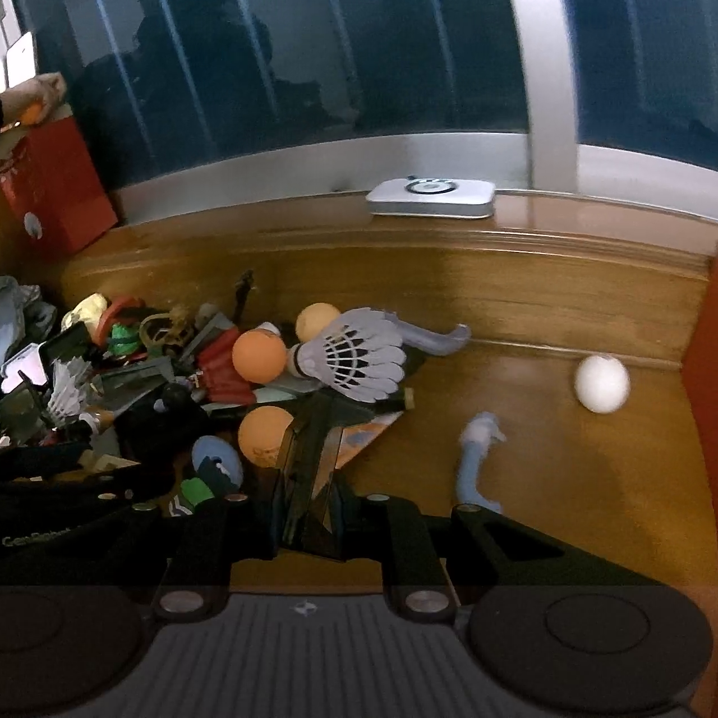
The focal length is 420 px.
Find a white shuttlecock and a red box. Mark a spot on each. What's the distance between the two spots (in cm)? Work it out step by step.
White shuttlecock: pixel (356, 354), depth: about 29.7 cm
Red box: pixel (47, 179), depth: about 43.4 cm
Gap across the image: about 45.8 cm
Depth gap = 43.4 - 29.7 = 13.7 cm
Straight-line distance = sqrt(gap across the image^2 + depth gap^2) = sqrt(45.8^2 + 13.7^2) = 47.8 cm
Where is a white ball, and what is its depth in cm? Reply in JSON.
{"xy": [602, 380], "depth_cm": 22.2}
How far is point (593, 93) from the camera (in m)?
0.228
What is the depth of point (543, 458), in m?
0.231
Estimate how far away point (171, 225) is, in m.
0.451
